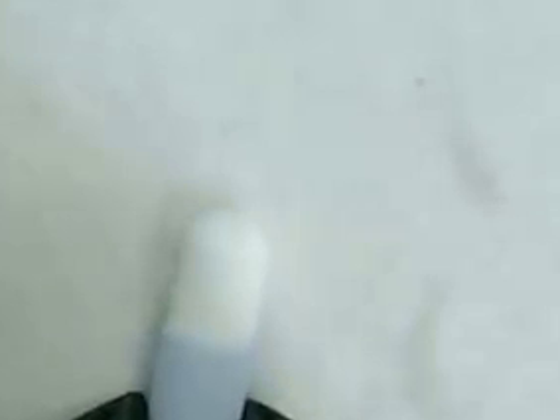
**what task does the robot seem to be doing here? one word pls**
Grasping

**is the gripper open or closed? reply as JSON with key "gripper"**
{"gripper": "closed"}

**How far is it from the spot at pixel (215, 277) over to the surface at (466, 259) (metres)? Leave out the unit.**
0.035

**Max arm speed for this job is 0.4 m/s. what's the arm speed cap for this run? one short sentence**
The arm speed is capped at 0.4 m/s.

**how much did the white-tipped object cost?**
Can't tell from the photo.

